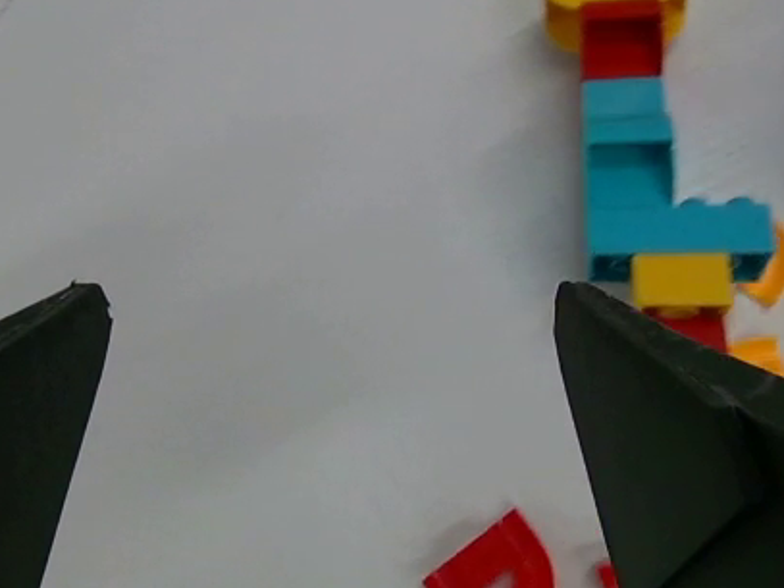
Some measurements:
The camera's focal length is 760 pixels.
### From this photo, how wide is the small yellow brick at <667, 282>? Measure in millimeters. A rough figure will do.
roughly 19 mm

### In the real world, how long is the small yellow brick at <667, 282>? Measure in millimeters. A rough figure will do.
roughly 32 mm

